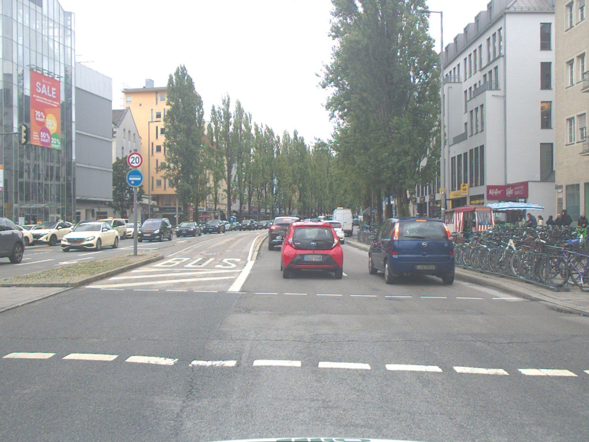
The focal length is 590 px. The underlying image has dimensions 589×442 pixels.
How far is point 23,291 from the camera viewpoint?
42.5 feet

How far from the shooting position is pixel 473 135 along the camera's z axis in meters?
56.9

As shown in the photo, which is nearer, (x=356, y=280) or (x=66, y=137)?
(x=356, y=280)

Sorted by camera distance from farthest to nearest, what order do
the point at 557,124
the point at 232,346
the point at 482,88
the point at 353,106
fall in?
the point at 482,88, the point at 353,106, the point at 557,124, the point at 232,346

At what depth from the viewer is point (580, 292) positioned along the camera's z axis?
40.2 feet

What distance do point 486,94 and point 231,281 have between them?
44.9 m

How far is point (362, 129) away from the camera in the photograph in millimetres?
51922

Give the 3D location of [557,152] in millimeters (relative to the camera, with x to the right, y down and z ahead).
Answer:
(19503, -4859, 44148)

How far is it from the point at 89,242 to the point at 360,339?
25.4 meters

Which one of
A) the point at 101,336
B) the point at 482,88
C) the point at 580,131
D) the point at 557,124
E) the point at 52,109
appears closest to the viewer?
the point at 101,336

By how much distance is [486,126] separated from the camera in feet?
176

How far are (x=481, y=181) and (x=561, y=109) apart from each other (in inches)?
515

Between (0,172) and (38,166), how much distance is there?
16.6 ft

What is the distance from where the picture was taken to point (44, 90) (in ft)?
193

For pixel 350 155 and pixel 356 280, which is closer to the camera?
pixel 356 280

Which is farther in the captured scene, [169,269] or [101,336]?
[169,269]

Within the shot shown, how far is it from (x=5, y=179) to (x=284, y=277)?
45649 mm

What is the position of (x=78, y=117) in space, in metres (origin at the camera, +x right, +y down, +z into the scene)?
(-27.22, -12.45, 74.69)

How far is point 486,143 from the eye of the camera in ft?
176

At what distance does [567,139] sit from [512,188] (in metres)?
9.31

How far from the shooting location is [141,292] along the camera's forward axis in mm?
12538

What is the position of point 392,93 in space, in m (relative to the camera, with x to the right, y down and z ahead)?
(8.08, -9.99, 48.77)

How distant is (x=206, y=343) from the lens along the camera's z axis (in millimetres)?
7515
